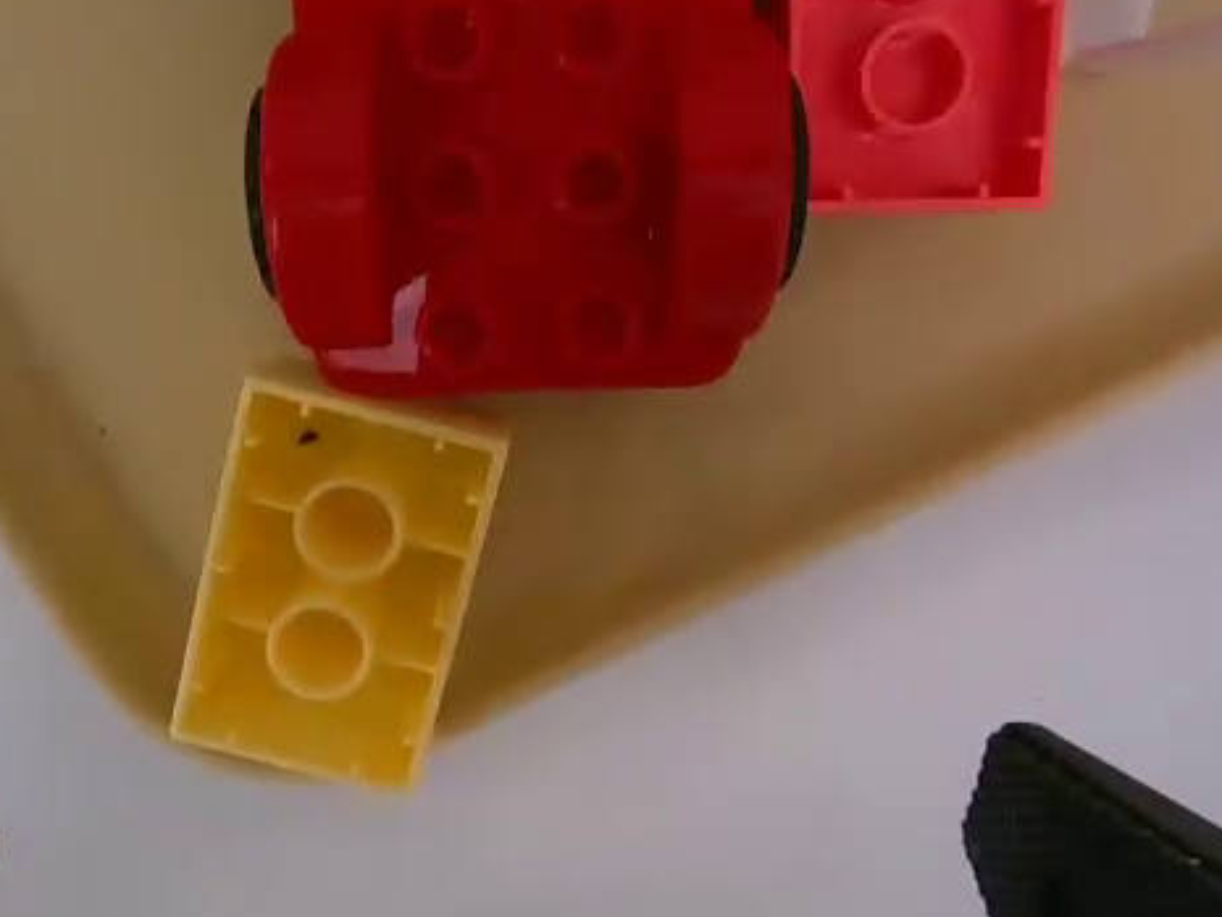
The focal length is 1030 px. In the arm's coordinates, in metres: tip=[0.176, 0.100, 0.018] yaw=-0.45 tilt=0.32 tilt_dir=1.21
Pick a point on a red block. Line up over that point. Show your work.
Red block: at (923, 14)
Spot straight below the gripper: (492, 602)
Error right in the image: about 0.049 m
Error up in the image: about 0.077 m
Image right, in the arm's axes = (cos(yaw), sin(yaw)) = (cos(-0.45), sin(-0.45)) = (0.900, -0.435)
Image up, in the arm's axes = (-sin(yaw), cos(yaw)) = (0.435, 0.900)
Move = error right * image right + error up * image up = 0.049 * (0.900, -0.435) + 0.077 * (0.435, 0.900) = (0.078, 0.048) m
New position = tip + move = (0.176, 0.100) + (0.078, 0.048) = (0.254, 0.148) m
Length of the move = sqrt(0.078^2 + 0.048^2) = 0.092 m
Lined up before the move (within 0.02 m)? 0.092 >= 0.02, so no
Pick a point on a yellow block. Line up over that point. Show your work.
Yellow block: at (324, 584)
Spot straight below the gripper: (492, 602)
Error right in the image: about -0.021 m
Error up in the image: about 0.009 m
Image right, in the arm's axes = (cos(yaw), sin(yaw)) = (cos(-0.45), sin(-0.45)) = (0.900, -0.435)
Image up, in the arm's axes = (-sin(yaw), cos(yaw)) = (0.435, 0.900)
Move = error right * image right + error up * image up = -0.021 * (0.900, -0.435) + 0.009 * (0.435, 0.900) = (-0.015, 0.017) m
New position = tip + move = (0.176, 0.100) + (-0.015, 0.017) = (0.161, 0.117) m
Length of the move = sqrt((-0.015)^2 + 0.017^2) = 0.023 m
Lined up before the move (within 0.02 m)? 0.023 >= 0.02, so no
